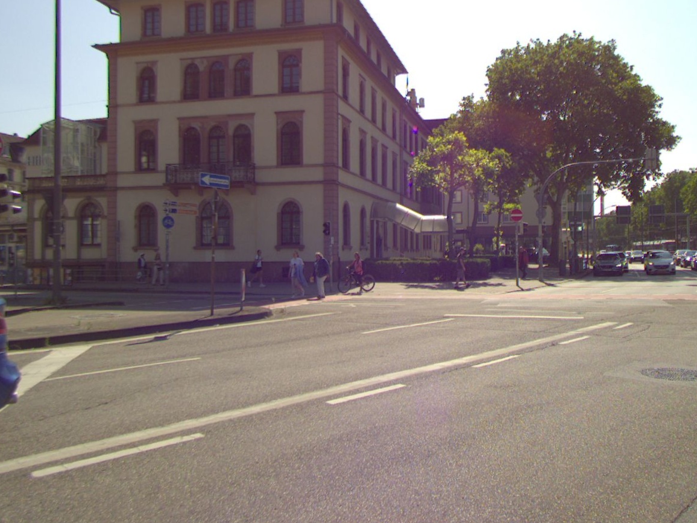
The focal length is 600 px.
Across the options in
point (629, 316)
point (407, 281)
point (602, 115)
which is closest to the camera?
point (629, 316)

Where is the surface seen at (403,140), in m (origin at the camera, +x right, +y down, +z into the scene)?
(4.43, -9.37, 47.82)

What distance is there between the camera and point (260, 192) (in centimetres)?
3262

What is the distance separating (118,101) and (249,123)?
8277 millimetres

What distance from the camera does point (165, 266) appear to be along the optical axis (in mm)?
34356

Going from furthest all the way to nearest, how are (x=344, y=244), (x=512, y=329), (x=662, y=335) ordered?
(x=344, y=244), (x=512, y=329), (x=662, y=335)

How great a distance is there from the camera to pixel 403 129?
157ft

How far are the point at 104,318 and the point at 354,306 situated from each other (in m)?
6.51

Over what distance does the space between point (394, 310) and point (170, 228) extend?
21853 millimetres

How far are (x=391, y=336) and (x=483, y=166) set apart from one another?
25072 millimetres

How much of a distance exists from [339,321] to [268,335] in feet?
7.53

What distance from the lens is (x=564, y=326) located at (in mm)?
11319

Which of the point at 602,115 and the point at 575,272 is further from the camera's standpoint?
the point at 602,115

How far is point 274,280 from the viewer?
32.4 metres

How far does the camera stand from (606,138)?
43657 millimetres

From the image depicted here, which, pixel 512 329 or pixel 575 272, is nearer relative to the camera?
pixel 512 329

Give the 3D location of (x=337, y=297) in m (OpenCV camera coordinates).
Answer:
(-0.35, 1.25, 22.04)

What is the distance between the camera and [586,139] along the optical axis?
44.2 m

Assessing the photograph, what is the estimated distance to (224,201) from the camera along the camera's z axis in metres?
33.1

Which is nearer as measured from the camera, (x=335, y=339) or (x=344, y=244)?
(x=335, y=339)

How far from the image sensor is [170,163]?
112 ft

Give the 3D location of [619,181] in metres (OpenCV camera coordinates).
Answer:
(21.83, -6.19, 46.35)

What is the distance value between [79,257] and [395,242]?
839 inches
